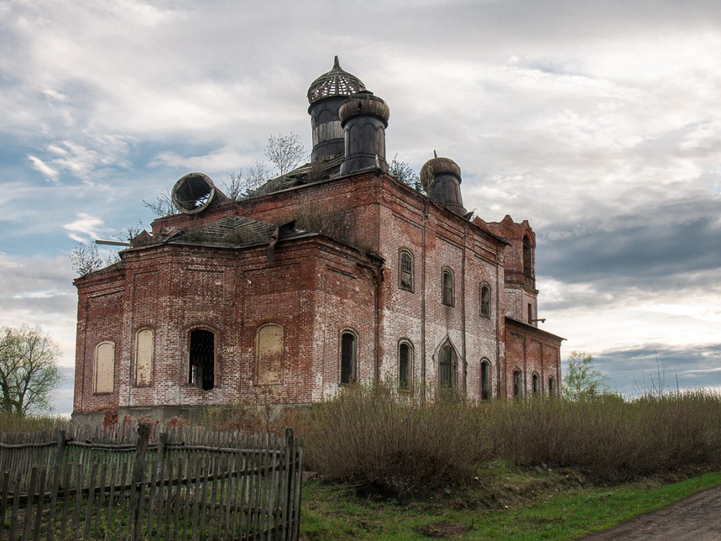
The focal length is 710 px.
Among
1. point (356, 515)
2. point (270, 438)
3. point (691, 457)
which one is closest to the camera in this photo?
point (270, 438)

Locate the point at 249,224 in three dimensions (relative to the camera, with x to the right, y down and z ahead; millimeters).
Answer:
(-3189, -1313, 20267)

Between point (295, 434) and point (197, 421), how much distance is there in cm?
289

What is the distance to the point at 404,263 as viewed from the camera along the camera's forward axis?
869 inches

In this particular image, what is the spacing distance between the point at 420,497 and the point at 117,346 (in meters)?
12.2

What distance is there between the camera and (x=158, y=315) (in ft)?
58.8

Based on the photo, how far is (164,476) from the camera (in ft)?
22.4

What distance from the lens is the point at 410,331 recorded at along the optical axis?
71.3 feet

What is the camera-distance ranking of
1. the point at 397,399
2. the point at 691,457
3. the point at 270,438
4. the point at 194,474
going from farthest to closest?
the point at 691,457
the point at 397,399
the point at 270,438
the point at 194,474

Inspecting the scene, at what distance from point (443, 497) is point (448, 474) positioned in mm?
474

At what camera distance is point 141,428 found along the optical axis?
950cm

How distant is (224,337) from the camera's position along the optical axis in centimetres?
1840

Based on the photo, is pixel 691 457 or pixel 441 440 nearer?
pixel 441 440

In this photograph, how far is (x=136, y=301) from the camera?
60.8ft

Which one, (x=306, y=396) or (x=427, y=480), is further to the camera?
(x=306, y=396)

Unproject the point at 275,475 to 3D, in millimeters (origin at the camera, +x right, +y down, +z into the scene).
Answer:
(-966, 2321, 8000)

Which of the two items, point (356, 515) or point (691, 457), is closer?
point (356, 515)

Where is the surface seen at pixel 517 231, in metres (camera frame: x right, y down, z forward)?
(8.07, -2.02, 36.13)

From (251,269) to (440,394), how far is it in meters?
7.26

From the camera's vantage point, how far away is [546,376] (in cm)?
3356

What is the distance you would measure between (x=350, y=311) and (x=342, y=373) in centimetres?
167

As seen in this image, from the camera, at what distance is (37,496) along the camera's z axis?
5.65 meters

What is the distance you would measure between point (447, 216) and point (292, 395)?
977 cm
